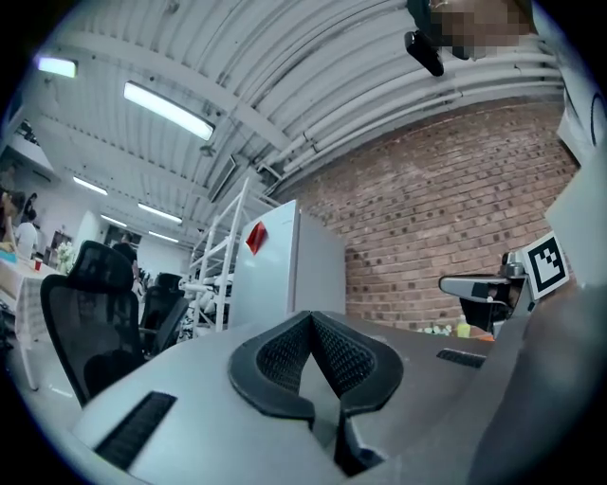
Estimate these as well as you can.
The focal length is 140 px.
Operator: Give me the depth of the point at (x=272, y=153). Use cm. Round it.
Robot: 158cm
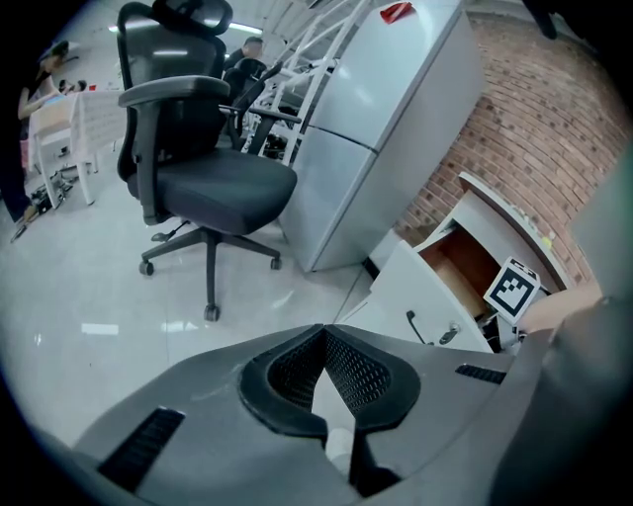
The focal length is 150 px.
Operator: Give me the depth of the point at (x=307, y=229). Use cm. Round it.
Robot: 73cm
